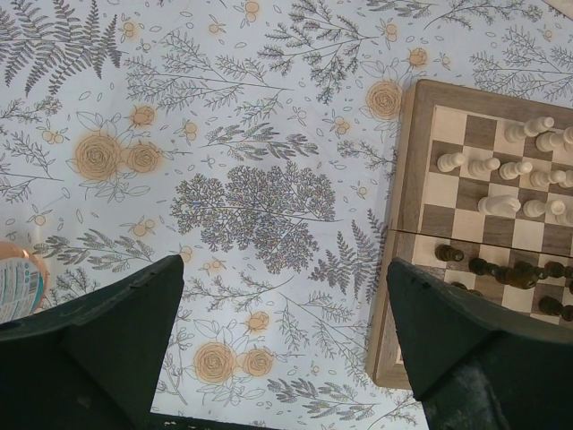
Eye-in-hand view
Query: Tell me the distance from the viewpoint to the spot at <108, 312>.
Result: Maybe 3.4 in.
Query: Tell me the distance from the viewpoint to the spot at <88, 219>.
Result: Maybe 12.5 in.
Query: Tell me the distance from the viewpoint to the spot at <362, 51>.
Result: Maybe 13.5 in.
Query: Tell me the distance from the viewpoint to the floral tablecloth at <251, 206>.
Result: Maybe 13.1 in.
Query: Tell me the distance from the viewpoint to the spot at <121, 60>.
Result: Maybe 12.7 in.
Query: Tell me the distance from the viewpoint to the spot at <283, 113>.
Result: Maybe 13.2 in.
